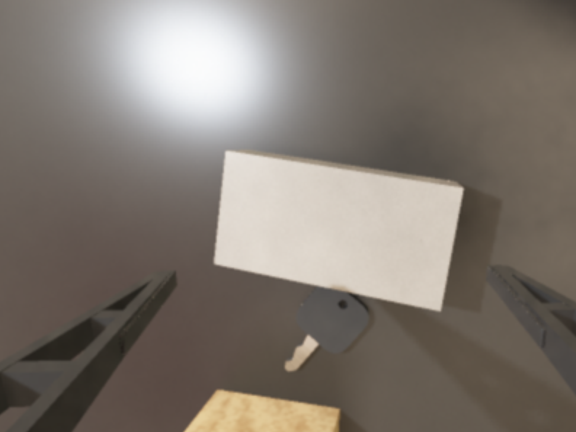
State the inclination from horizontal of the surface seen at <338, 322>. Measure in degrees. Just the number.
0
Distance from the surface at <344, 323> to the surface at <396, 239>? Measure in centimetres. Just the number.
5.0
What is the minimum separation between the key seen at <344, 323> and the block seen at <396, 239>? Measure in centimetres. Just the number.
0.5
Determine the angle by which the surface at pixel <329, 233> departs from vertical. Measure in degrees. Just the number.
90
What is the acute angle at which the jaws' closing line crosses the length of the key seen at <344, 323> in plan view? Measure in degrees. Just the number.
51
